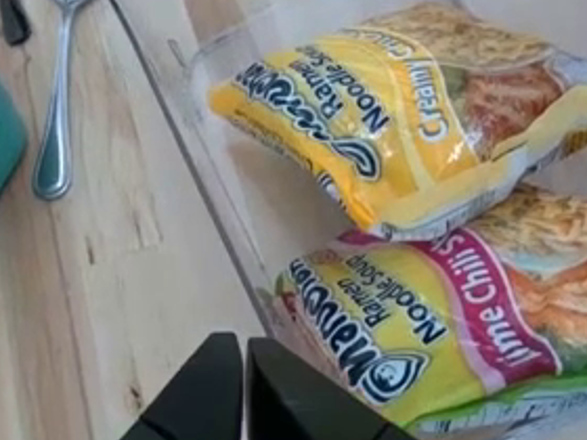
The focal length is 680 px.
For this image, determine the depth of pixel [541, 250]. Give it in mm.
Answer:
about 229 mm
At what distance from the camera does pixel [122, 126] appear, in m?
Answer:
about 0.356 m
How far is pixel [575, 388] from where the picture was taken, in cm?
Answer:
about 19.2 cm
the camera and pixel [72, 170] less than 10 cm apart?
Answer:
no
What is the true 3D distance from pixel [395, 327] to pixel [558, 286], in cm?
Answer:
about 4.8 cm
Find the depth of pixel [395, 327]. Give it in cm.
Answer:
about 22.2 cm
